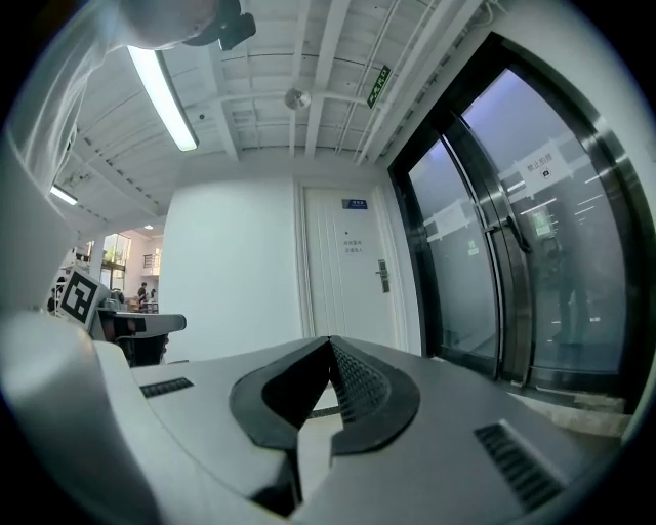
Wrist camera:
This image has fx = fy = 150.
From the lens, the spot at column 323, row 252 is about 4.8 ft away.
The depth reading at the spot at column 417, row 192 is 5.1 ft.
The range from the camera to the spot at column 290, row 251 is 4.5 ft.
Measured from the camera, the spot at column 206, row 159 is 4.5 ft away.
